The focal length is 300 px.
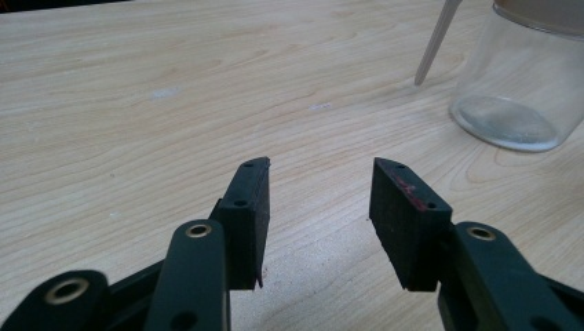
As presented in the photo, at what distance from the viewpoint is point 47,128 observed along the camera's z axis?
0.206 metres

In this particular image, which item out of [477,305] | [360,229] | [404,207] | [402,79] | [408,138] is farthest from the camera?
[402,79]

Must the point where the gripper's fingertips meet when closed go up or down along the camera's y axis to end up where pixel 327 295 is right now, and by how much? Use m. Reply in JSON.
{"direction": "down", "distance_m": 0.049}

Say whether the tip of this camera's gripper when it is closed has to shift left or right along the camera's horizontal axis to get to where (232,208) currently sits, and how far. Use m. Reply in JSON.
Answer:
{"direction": "left", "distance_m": 0.024}

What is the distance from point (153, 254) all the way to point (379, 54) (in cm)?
27.9

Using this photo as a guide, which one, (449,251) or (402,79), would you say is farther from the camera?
(402,79)

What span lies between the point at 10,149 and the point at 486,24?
0.315 m

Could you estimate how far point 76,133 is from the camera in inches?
8.01

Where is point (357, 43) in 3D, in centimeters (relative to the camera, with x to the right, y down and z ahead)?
(7.2, -13.5, 33.0)

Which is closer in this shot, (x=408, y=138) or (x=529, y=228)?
(x=529, y=228)

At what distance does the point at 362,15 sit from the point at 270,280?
1.244 feet

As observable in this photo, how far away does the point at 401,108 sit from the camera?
0.238 meters

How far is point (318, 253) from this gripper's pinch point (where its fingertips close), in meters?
0.046

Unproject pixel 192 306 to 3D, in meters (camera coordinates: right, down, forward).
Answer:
(-0.016, 0.023, 0.048)

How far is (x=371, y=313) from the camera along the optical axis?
0.406 feet

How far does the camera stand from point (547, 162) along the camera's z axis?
0.195 m

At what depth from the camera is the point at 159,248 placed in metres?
0.143

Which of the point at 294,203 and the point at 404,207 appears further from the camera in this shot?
the point at 294,203

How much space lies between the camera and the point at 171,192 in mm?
168

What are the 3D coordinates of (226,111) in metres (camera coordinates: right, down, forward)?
(-0.050, -0.042, 0.228)

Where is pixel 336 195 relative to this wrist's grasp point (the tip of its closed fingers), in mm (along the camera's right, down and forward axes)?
(16, 9, 57)

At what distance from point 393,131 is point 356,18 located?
24.4cm

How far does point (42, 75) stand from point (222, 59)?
15.6 centimetres

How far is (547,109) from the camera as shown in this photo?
0.180 meters

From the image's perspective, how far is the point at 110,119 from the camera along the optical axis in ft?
0.707

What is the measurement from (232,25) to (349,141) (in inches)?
9.54

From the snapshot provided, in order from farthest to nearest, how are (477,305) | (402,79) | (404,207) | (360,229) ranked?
(402,79) → (360,229) → (404,207) → (477,305)
